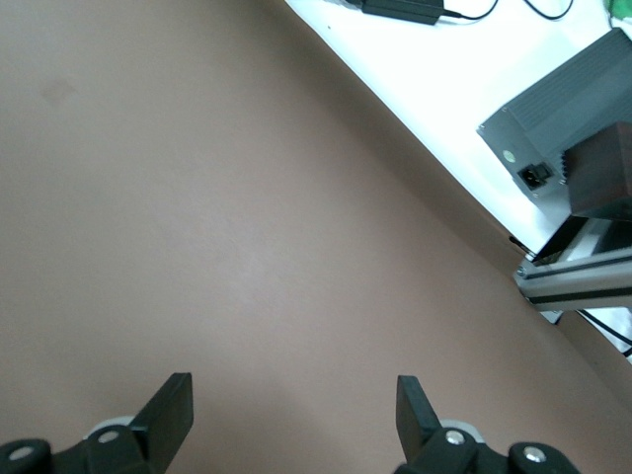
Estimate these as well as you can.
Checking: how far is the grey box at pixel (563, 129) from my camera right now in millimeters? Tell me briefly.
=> Roughly 457 millimeters from the viewpoint.
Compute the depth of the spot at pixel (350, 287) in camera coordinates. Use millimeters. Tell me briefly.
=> I'd say 414 millimeters.
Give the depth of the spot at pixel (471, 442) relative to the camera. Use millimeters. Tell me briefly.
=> Around 104 millimeters.
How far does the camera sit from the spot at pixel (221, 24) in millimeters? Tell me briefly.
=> That's 456 millimeters.
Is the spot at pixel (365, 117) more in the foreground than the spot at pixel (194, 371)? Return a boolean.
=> false
